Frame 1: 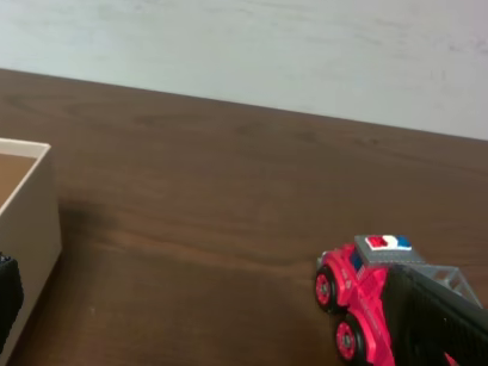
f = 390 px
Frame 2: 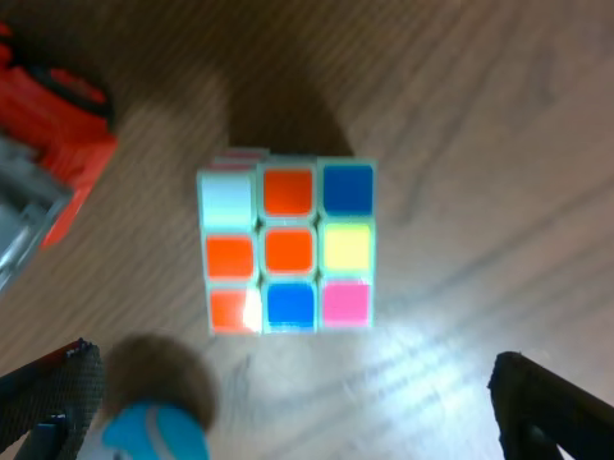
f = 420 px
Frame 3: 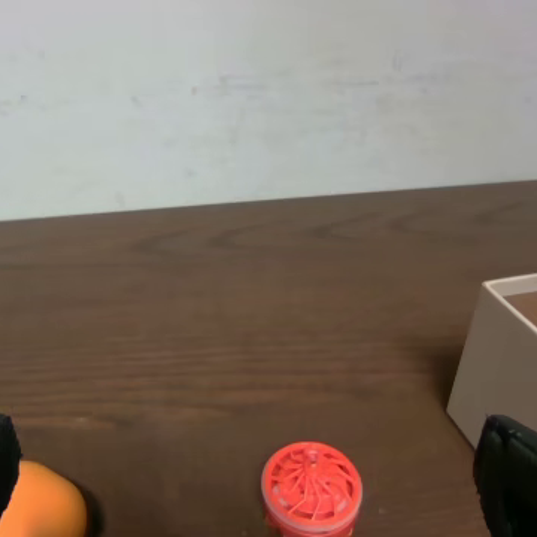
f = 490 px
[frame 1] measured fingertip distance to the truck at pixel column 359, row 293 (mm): 199
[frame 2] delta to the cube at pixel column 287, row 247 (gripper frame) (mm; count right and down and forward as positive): [-2, -11, +45]
